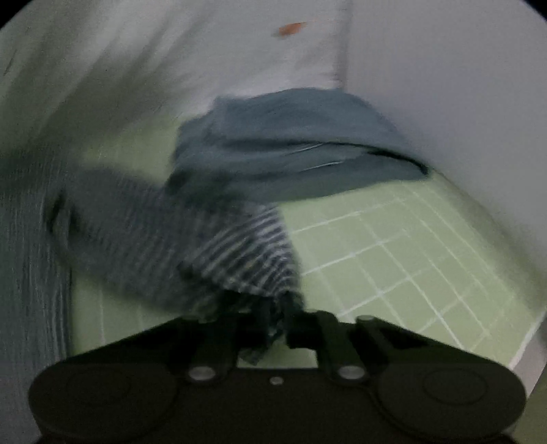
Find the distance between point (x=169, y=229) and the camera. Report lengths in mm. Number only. 220
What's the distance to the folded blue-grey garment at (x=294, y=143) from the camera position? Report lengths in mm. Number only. 277
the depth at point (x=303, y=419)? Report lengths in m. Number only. 0.04
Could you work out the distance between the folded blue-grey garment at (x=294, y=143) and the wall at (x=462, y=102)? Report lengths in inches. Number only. 10
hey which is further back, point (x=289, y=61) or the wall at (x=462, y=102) point (x=289, y=61)
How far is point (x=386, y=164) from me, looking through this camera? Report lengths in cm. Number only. 31
